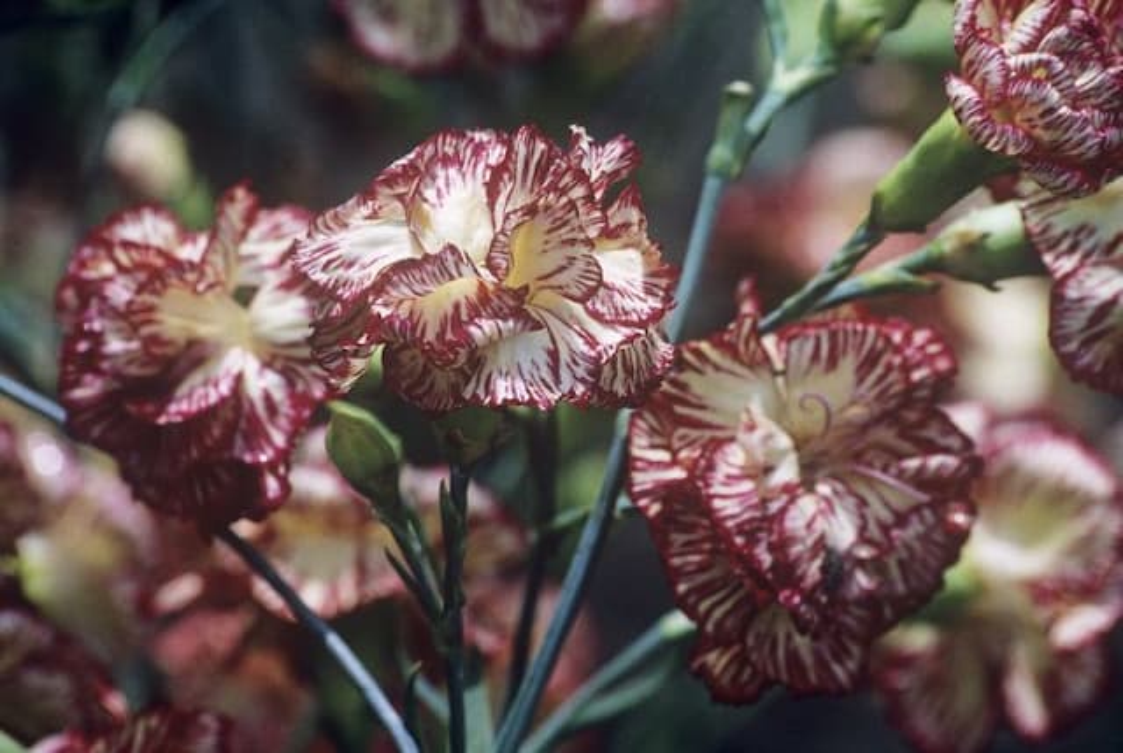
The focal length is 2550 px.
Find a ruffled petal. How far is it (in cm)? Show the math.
Location: (446, 306)
Endpoints: (372, 295), (537, 323)
Size in the image = √((537 - 372)² + (323 - 295)²) = 167 px
Physical size ≈ 2.3 cm
Depth = focal length × physical size / size in the image = 2550 × 2.3 / 167 = 35.1 cm
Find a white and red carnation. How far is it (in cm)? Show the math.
Location: (801, 494)
Endpoints: (748, 701), (843, 322)
Size in the image = √((843 - 748)² + (701 - 322)²) = 391 px
Physical size ≈ 5.8 cm
Depth = focal length × physical size / size in the image = 2550 × 5.8 / 391 = 37.8 cm
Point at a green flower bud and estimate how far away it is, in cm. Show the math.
Location: (932, 178)
Endpoints: (871, 225), (978, 144)
Size in the image = √((978 - 871)² + (225 - 144)²) = 134 px
Physical size ≈ 2.0 cm
Depth = focal length × physical size / size in the image = 2550 × 2.0 / 134 = 38.1 cm
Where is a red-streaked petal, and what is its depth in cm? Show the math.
Location: (1046, 515)
Endpoints: (1020, 423), (1071, 602)
Size in the image = √((1071 - 1020)² + (602 - 423)²) = 186 px
Physical size ≈ 3.4 cm
Depth = focal length × physical size / size in the image = 2550 × 3.4 / 186 = 46.6 cm
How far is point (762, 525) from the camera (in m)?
0.37
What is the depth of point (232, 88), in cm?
60.1
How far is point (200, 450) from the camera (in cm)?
38.4
